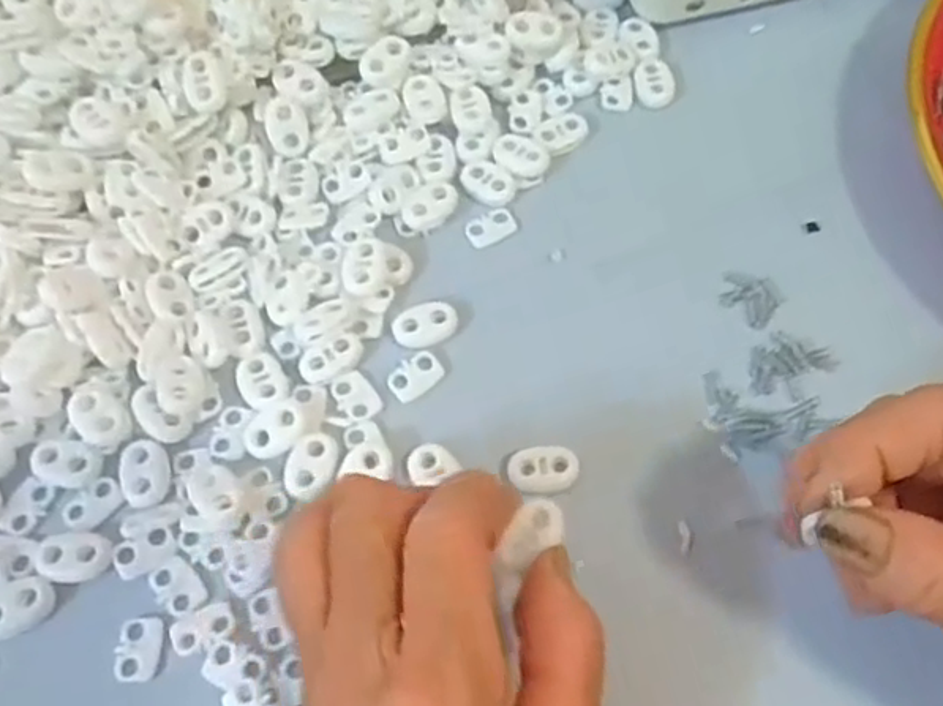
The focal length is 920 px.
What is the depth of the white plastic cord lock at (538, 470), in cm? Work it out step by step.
Opposite edges: (506, 469), (579, 469)
Physical size: about 2.3 cm
Size in pixels = 579 - 506 = 73 px
Depth = focal length * physical size / size in pixels = 920 * 2.3 / 73 = 29.0 cm
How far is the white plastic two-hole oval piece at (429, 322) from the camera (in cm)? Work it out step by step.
Opposite edges: (392, 334), (458, 315)
Physical size: about 2.3 cm
Size in pixels = sqrt((458 - 392)^2 + (334 - 315)^2) = 69 px
Depth = focal length * physical size / size in pixels = 920 * 2.3 / 69 = 30.7 cm
